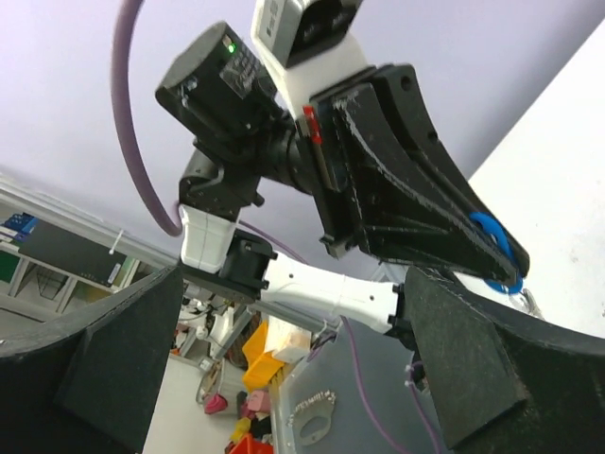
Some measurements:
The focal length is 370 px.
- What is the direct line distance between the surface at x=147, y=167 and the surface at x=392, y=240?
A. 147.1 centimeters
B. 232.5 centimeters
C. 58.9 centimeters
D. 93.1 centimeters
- C
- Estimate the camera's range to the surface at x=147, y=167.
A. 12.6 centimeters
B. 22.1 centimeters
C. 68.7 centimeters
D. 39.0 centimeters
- C
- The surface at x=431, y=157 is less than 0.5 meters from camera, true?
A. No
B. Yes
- B
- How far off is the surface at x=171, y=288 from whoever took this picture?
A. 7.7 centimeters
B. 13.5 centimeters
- B
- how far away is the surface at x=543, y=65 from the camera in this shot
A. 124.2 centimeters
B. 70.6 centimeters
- B
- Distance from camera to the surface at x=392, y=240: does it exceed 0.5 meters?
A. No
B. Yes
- A
